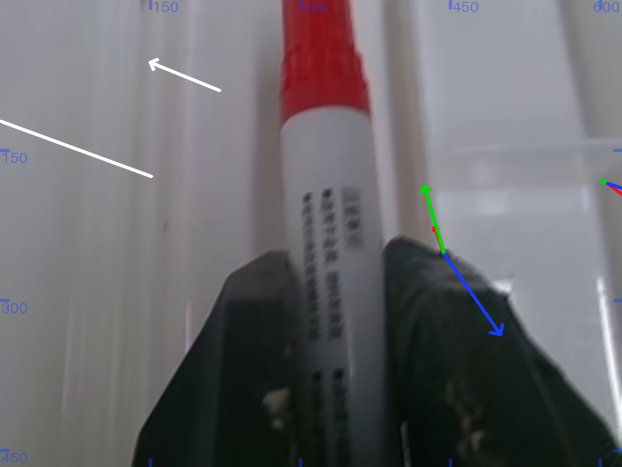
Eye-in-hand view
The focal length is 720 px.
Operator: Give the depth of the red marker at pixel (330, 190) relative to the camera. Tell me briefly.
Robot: 9.4cm or so.
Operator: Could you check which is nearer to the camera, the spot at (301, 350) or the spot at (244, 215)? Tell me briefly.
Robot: Closer: the spot at (301, 350)
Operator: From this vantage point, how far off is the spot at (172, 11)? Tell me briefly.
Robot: Depth: 14.7cm.
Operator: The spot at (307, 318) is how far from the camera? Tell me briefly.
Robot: Around 8.6cm.
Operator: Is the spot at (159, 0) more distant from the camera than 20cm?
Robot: No.
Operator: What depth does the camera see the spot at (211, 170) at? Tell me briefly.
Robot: About 13.8cm.
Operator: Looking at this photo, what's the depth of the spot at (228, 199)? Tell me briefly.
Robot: 13.6cm, roughly.
